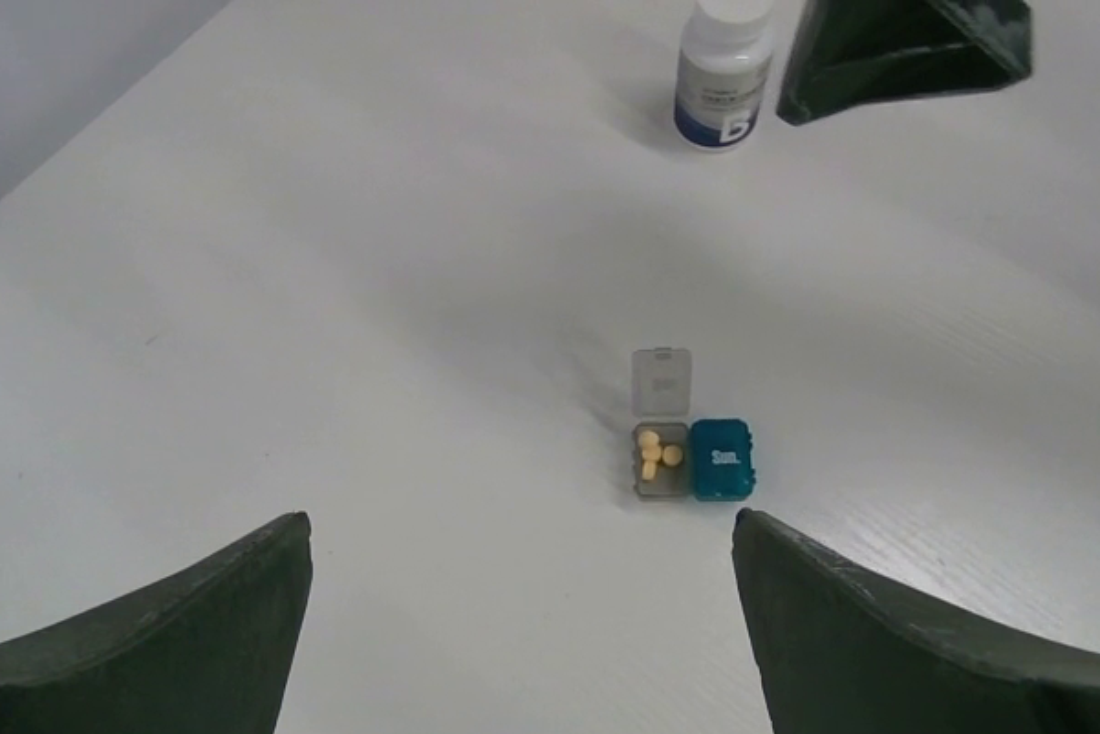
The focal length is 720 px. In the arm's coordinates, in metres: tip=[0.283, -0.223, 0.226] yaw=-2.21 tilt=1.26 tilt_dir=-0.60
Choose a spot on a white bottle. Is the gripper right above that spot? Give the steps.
White bottle: at (727, 44)
Where the gripper would land: (582, 643)
Gap right in the picture ≈ 0.089 m
Gap up in the picture ≈ 0.286 m
Picture right, in the arm's axes = (cos(yaw), sin(yaw)) = (cos(-2.21), sin(-2.21)) = (-0.597, -0.803)
Picture up, in the arm's axes = (-sin(yaw), cos(yaw)) = (0.803, -0.597)
Move = gap right · picture right + gap up · picture up = 0.089 · (-0.597, -0.803) + 0.286 · (0.803, -0.597) = (0.177, -0.242) m
Goal = tip + move = (0.283, -0.223) + (0.177, -0.242) = (0.460, -0.465) m
Length of the move = √(0.177² + (-0.242)²) = 0.300 m
Lined up (within 0.02 m)? 0.300 ≥ 0.02, so no
